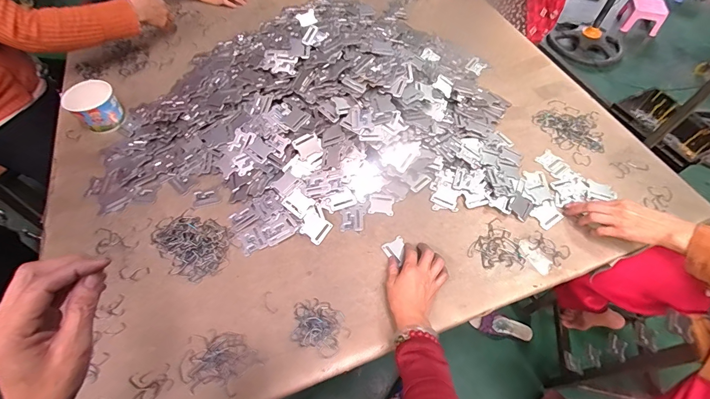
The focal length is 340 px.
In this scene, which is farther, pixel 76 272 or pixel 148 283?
pixel 148 283

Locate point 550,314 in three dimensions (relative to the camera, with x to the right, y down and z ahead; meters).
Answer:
(0.725, 0.426, 1.265)

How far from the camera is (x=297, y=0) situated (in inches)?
44.99

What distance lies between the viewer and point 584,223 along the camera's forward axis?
2.036 feet

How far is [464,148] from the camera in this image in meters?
0.709

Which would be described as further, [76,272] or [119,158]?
[119,158]

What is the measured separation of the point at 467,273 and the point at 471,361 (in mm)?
820

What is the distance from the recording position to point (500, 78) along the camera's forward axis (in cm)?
88.0

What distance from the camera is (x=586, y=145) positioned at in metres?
0.754

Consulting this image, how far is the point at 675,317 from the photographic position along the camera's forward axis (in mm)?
650

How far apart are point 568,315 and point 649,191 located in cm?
62.8

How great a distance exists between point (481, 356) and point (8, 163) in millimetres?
1515

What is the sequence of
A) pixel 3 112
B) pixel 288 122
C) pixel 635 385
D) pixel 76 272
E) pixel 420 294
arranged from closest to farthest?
pixel 76 272 < pixel 420 294 < pixel 288 122 < pixel 3 112 < pixel 635 385

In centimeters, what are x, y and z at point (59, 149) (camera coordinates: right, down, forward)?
(-61.0, -10.3, 70.3)

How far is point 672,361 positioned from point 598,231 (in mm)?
423

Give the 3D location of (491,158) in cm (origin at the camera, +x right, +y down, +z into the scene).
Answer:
(28.5, -8.6, 71.2)

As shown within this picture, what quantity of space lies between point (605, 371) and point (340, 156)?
0.909 meters

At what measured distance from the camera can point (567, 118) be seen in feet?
2.608

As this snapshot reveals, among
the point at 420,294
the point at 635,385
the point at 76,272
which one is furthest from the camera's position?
the point at 635,385

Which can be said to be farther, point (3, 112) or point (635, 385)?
point (635, 385)

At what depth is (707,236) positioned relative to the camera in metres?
0.514

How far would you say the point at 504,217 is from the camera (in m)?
0.646

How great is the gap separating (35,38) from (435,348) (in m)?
0.898
